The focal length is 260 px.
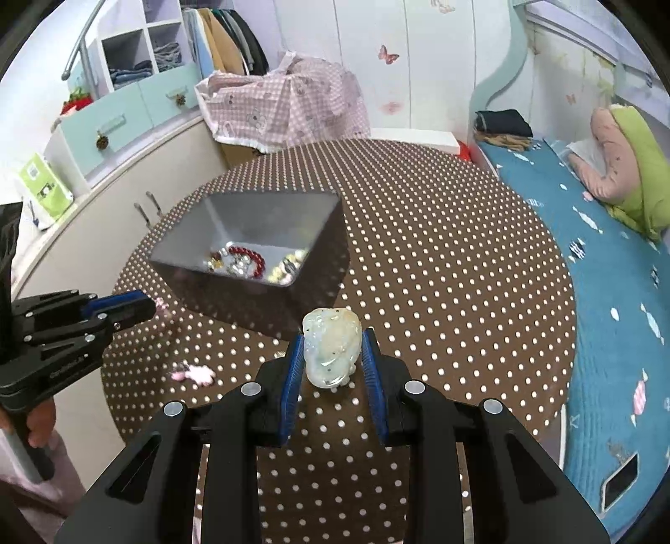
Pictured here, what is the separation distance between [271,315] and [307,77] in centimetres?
105.9

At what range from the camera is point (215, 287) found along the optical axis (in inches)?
6.48

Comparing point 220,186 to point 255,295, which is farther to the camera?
point 220,186

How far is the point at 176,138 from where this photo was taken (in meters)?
0.805

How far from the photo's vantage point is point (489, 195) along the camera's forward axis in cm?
28.1

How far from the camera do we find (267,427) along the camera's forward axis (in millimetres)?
64

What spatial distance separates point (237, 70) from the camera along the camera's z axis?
0.973m

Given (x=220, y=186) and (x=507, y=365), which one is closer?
(x=507, y=365)

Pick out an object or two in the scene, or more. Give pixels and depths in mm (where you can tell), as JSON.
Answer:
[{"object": "blue bed", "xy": [607, 293]}, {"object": "tin", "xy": [237, 301], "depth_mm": 168}, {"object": "pale jade pendant", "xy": [332, 347], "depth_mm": 120}]

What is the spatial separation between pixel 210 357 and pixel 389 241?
7.66 inches

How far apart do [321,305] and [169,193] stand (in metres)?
0.975

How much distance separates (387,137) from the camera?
131.6 centimetres

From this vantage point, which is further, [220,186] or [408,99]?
[408,99]

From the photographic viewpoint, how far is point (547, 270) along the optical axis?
0.626ft

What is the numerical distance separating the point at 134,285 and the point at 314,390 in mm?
276

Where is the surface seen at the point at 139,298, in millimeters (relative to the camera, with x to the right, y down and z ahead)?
(-148, 15, 162)

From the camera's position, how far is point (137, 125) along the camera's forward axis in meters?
0.676

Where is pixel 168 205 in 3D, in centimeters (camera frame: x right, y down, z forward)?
(-63.5, -28.9, 84.7)
